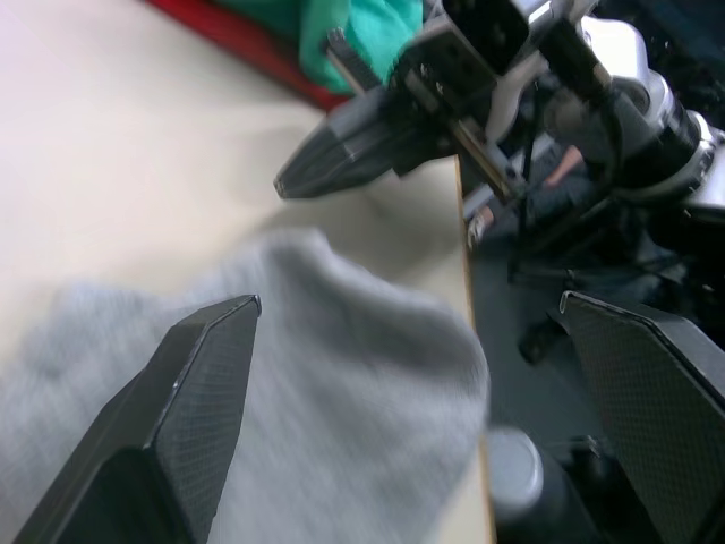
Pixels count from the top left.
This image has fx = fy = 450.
Can you see whether the surface at 606,430 or the surface at 350,458 is farther from the camera?
Answer:
The surface at 350,458
quick check: the surface at 441,468 or the surface at 264,28 closer to cam?
Answer:
The surface at 441,468
Need depth of the surface at 136,385 from the camera. Measure in cm. A rough figure will do.
Answer:
7 cm
the camera and the surface at 662,180 less than 60 cm apart? Return a boolean.
Answer:
True
Can you tell if the surface at 699,124 is more than 10 cm away from the camera? Return a boolean.
Answer:
True
Work out how far the surface at 136,385 is from the surface at 441,468. Measure in cm. A rough figure will do.
Answer:
9 cm
